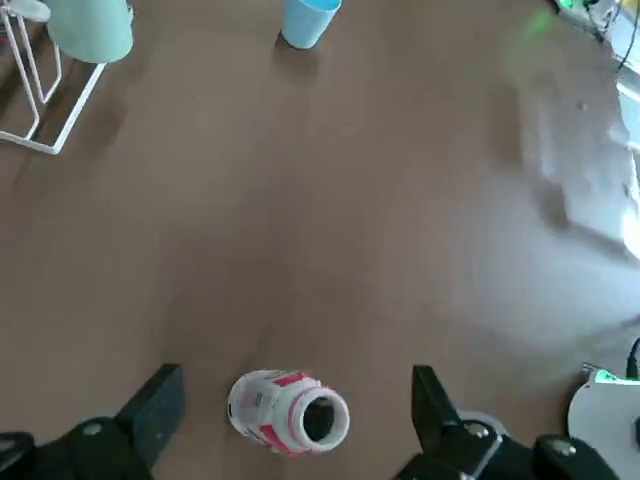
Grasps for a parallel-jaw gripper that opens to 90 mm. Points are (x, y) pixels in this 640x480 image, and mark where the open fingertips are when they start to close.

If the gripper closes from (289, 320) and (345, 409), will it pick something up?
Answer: No

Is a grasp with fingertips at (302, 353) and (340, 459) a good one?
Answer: Yes

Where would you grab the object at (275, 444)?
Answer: [[275, 360], [321, 477]]

